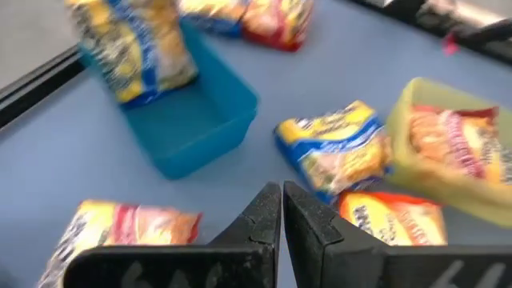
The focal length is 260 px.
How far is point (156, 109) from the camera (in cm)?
32.3
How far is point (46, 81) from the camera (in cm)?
30.8
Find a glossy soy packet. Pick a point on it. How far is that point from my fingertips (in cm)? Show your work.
Where the fingertips would meet: at (282, 191), depth ≈ 11.0 cm
Glossy soy packet: at (132, 46), depth ≈ 28.4 cm
Forward = object depth - fingertip depth = 28.4 - 11.0 = 17.4 cm
Right of the fingertips ≈ -14.9 cm
Down from the fingertips ≈ -12.9 cm
Distance = √(forward² + right² + down²) = √(17.4² + (-14.9)² + (-12.9)²) = 26.3 cm
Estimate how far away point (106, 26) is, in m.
0.26
